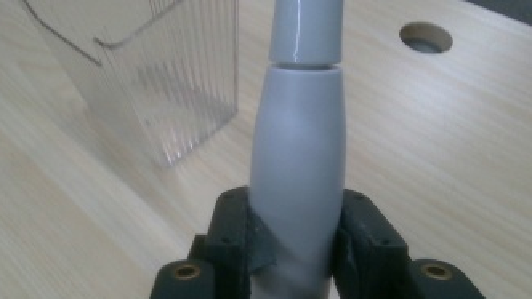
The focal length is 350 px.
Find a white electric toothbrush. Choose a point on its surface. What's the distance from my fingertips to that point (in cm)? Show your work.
Where the fingertips would meet: pixel (284, 211), depth ~ 11.2 cm
White electric toothbrush: pixel (298, 138), depth ~ 7.9 cm
Ahead = object depth - fingertip depth = 7.9 - 11.2 = -3.3 cm
Right of the fingertips ~ 0.1 cm
Down from the fingertips ~ -1.9 cm
Straight-line distance = sqrt(ahead**2 + right**2 + down**2) = sqrt((-3.3)**2 + 0.1**2 + (-1.9)**2) = 3.8 cm
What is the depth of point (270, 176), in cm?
8.4
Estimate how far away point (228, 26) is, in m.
0.207
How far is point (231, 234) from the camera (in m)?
0.076
